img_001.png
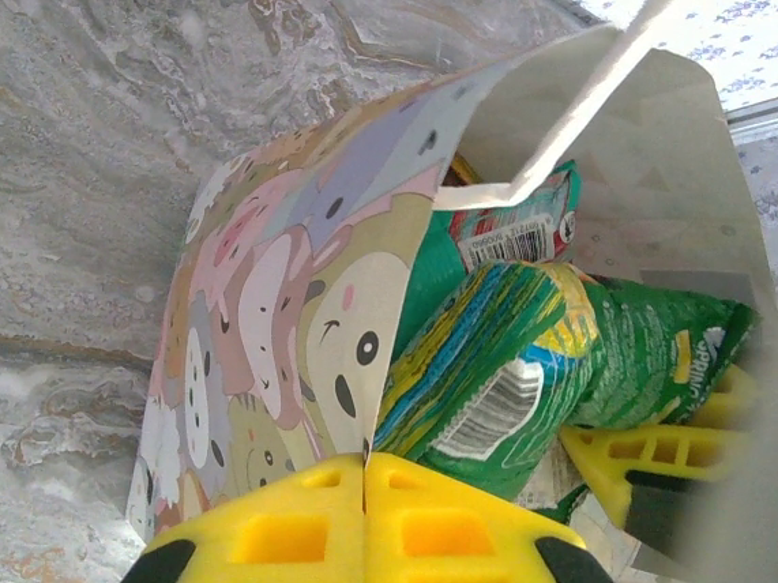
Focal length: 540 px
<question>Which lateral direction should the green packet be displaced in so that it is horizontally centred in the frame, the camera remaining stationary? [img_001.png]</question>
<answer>left</answer>
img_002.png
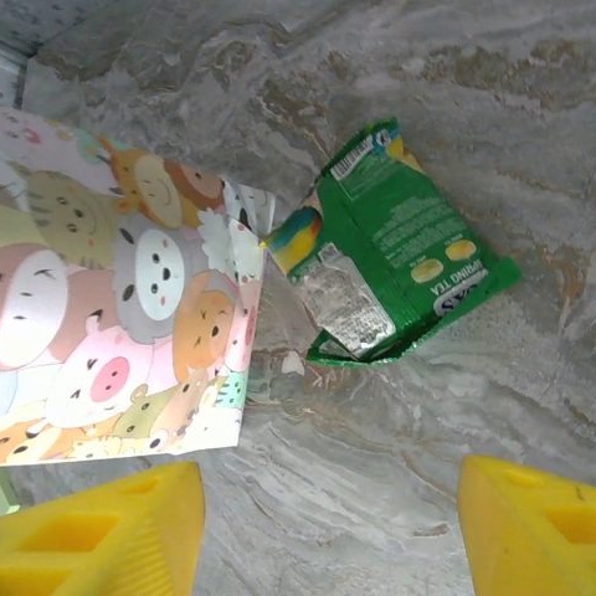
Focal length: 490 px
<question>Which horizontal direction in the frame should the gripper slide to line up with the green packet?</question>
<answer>right</answer>
